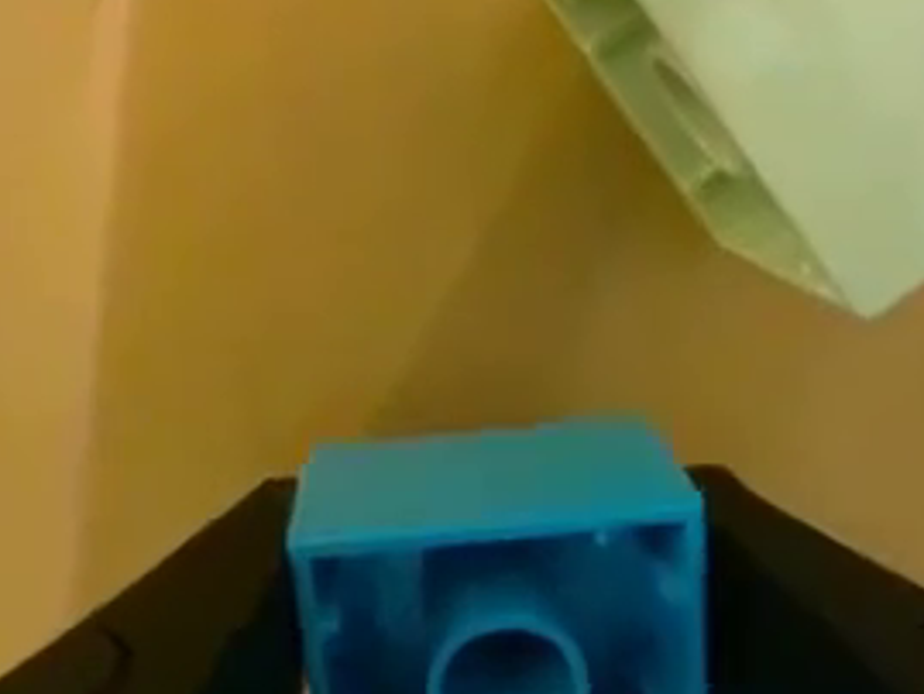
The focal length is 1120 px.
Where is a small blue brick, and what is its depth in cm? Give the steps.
Pixel: (496, 551)
Edge pixels: (308, 666), (700, 625)
Apparent size = √((700 − 308)² + (666 − 625)²) = 394 px
Actual size ≈ 3.1 cm
Distance from the camera = focal length × actual size ÷ apparent size = 1120 × 3.1 ÷ 394 = 8.8 cm
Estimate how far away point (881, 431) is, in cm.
11.6
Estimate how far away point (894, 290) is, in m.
0.078
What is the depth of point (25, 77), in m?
0.106
